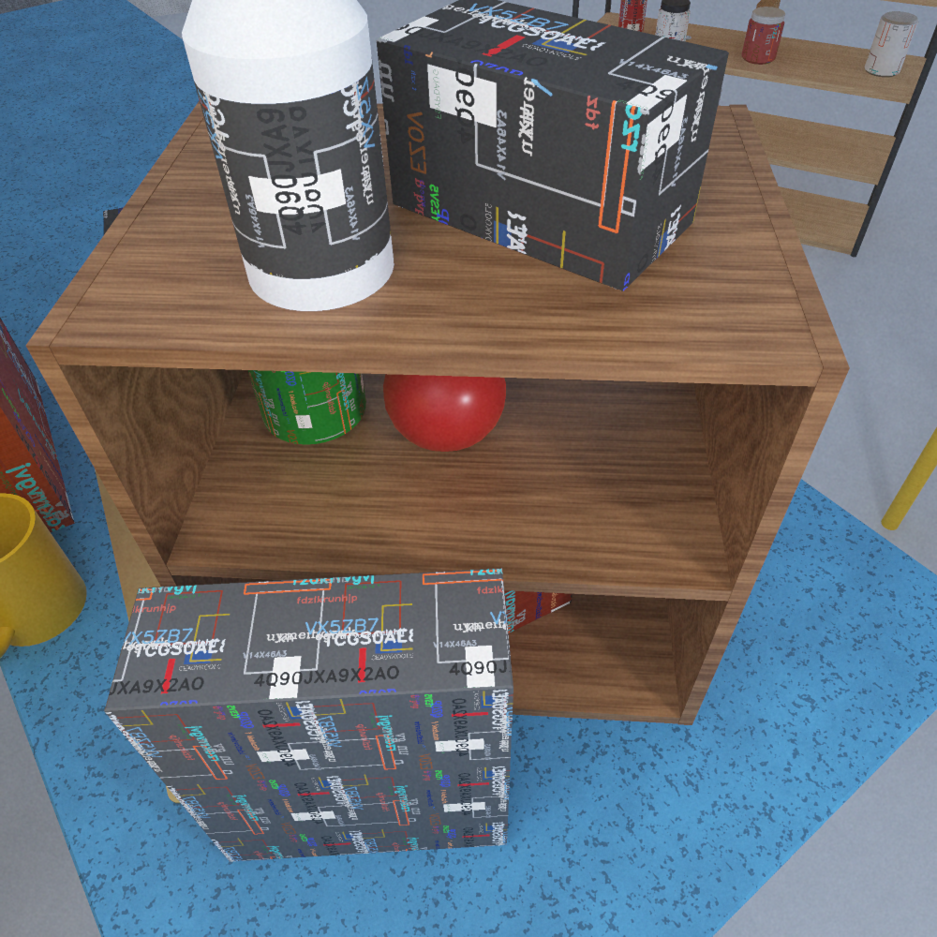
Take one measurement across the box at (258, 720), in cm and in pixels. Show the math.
Actual size ≈ 16.1 cm
Opposite edges: (118, 728), (512, 706)
Size in the image = √((512 - 118)² + (728 - 706)²) = 395 px
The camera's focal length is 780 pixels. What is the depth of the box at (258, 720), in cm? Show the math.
Depth = focal length · actual size / size in the image = 780 · 16.1 / 395 = 31.8 cm
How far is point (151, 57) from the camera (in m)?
1.294
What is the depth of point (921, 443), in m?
1.488
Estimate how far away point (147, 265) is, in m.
0.337
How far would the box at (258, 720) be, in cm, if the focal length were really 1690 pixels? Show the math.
Depth = focal length · actual size / size in the image = 1690 · 16.1 / 395 = 68.9 cm
